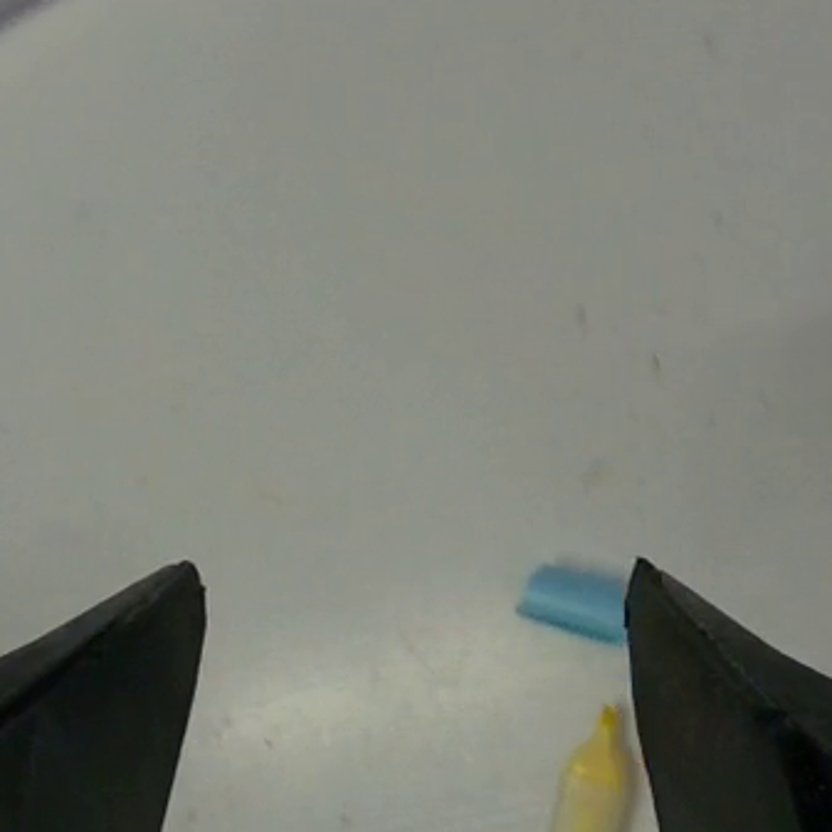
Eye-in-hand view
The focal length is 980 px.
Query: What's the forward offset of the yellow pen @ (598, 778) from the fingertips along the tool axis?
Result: roughly 2.0 in
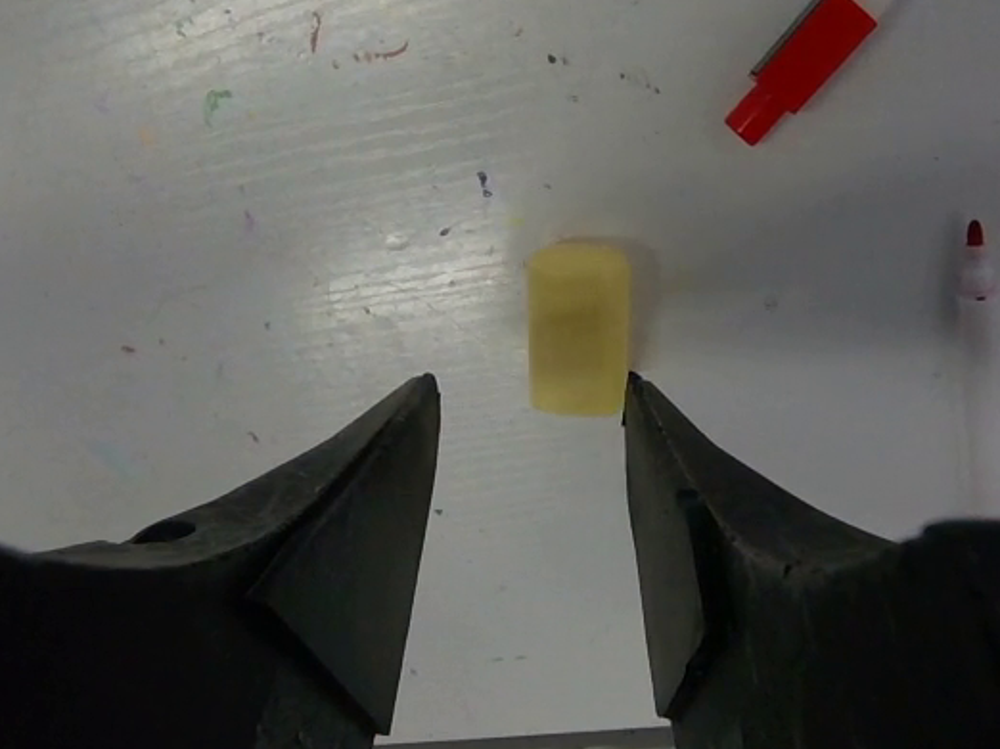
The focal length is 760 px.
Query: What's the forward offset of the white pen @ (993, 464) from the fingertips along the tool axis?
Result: roughly 0.4 in
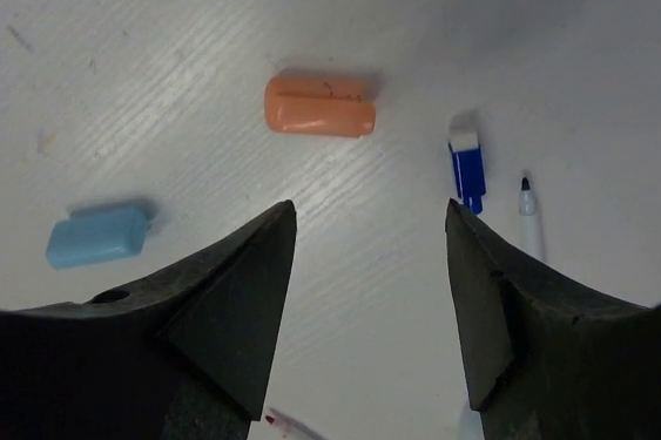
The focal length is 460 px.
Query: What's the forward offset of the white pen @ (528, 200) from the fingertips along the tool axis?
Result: roughly 1.7 in
